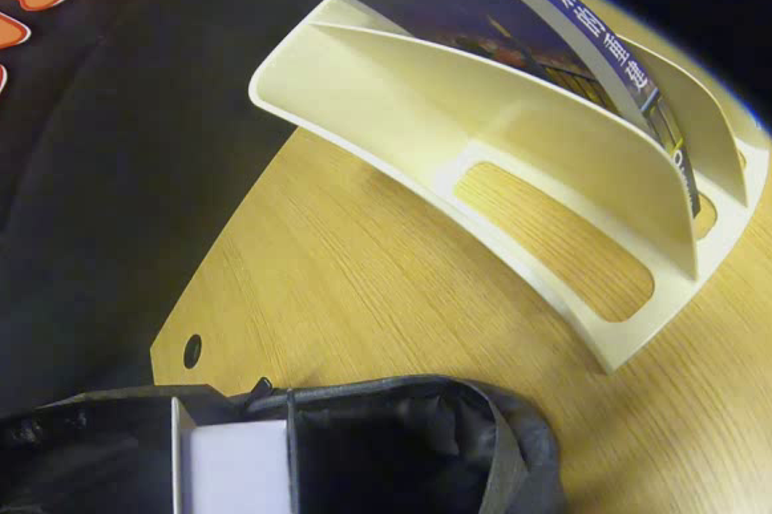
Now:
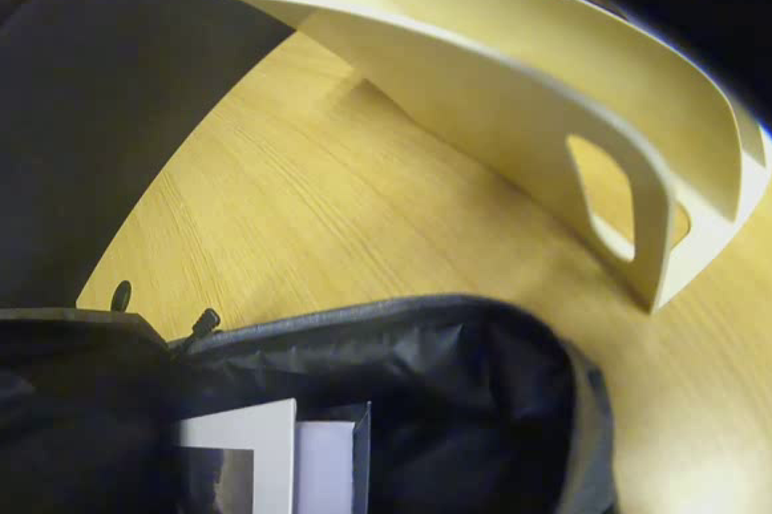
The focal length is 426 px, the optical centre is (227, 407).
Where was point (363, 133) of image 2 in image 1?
[389, 209]
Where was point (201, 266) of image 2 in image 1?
[261, 326]
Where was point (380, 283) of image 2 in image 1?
[402, 349]
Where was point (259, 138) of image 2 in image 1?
[306, 211]
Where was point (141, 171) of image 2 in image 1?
[205, 233]
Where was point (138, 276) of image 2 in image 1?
[208, 331]
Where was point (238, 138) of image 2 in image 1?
[288, 209]
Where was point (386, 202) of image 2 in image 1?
[407, 280]
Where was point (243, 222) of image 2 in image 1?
[296, 289]
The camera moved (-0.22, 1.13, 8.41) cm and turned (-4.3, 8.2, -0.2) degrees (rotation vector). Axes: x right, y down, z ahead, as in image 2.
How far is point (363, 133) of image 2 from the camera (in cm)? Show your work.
In image 1: (389, 209)
Lens distortion: too large to triangulate
Depth by eye ≈ 24.6 cm
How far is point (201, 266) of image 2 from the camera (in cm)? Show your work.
In image 1: (261, 326)
Lens distortion: too large to triangulate
Depth by eye ≈ 39.3 cm
